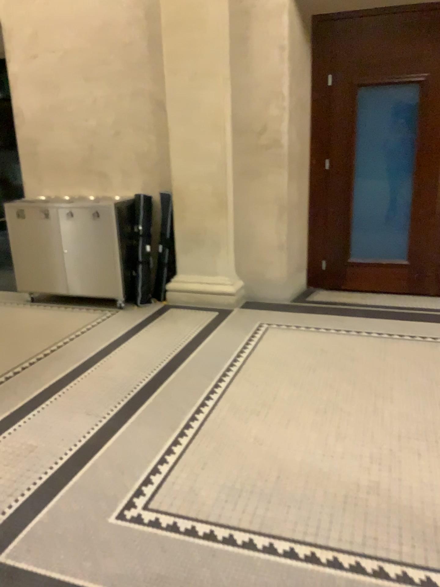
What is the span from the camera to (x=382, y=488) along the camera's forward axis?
2.15 metres

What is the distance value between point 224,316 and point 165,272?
0.88 metres

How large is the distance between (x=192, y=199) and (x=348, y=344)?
6.34ft

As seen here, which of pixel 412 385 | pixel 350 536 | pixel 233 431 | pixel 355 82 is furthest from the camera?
pixel 355 82

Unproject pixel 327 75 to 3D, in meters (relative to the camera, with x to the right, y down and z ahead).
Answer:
(1.01, -1.97, 4.58)

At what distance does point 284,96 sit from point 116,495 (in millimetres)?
3542

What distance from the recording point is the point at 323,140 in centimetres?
472

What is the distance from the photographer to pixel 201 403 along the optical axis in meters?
2.92

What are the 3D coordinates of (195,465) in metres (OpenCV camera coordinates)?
(-0.12, 0.85, 2.34)

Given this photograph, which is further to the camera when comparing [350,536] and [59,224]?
[59,224]

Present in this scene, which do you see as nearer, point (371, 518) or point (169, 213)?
point (371, 518)

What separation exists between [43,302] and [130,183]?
1.49m

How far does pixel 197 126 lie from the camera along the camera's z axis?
436cm

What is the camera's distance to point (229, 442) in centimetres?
252

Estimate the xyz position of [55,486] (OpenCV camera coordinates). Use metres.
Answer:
(-0.74, 0.90, 2.22)

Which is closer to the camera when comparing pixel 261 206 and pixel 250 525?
pixel 250 525

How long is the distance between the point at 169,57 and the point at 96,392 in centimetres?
293

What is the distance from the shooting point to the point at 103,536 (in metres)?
1.93

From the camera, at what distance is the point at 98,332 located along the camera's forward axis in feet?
13.5

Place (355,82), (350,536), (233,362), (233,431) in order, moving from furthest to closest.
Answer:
1. (355,82)
2. (233,362)
3. (233,431)
4. (350,536)

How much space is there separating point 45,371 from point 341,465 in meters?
2.11

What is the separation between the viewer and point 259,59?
13.7 feet

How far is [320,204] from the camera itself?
4.88 meters
